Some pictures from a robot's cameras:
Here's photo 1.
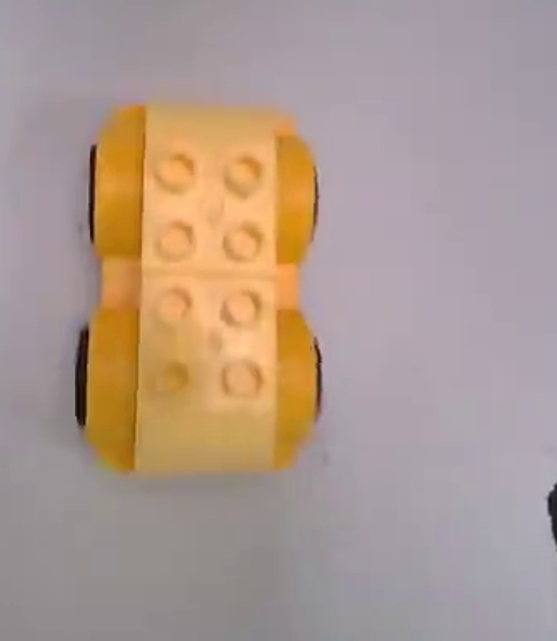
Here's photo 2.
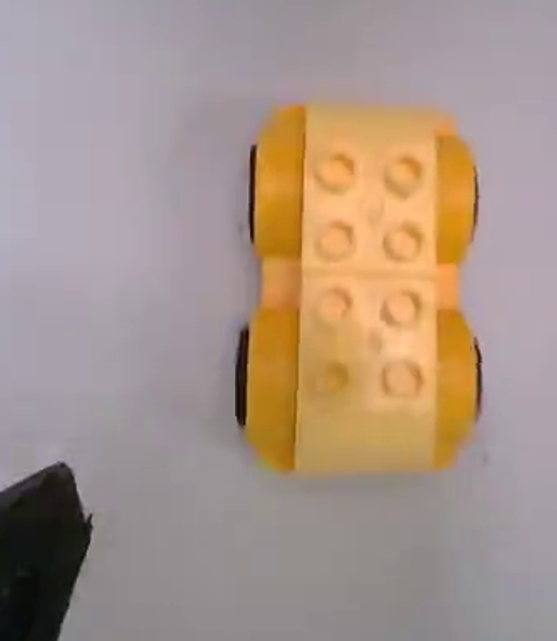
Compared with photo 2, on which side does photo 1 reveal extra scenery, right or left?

right

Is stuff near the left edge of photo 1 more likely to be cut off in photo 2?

no

